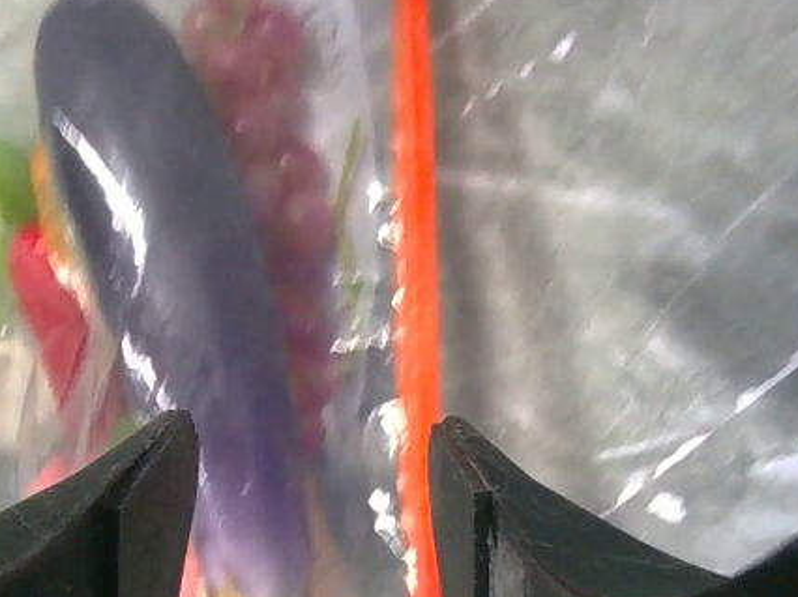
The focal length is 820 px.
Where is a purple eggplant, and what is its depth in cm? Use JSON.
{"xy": [148, 201], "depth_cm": 20.4}
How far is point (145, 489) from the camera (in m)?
0.110
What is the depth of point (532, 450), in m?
0.240
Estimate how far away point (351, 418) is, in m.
0.270
